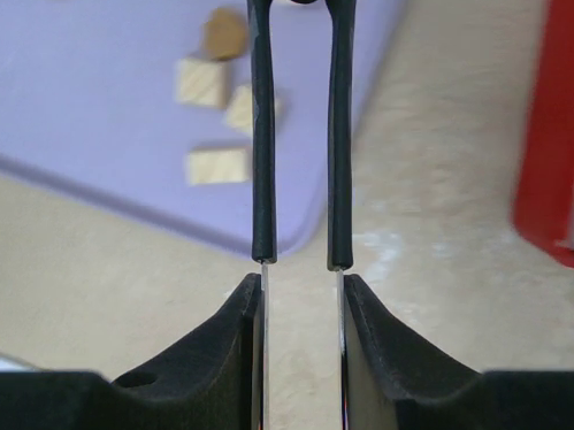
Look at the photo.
the spot at (244,375) depth (from camera) = 0.090 meters
straight-line distance the spot at (537,164) to the spot at (120,217) = 0.243 meters
the spot at (366,178) → the spot at (488,283) length = 0.102 meters
distance from camera to the spot at (120,217) = 0.308 meters
the spot at (366,178) camera distance = 0.296 meters
depth to the spot at (537,164) = 0.265 meters
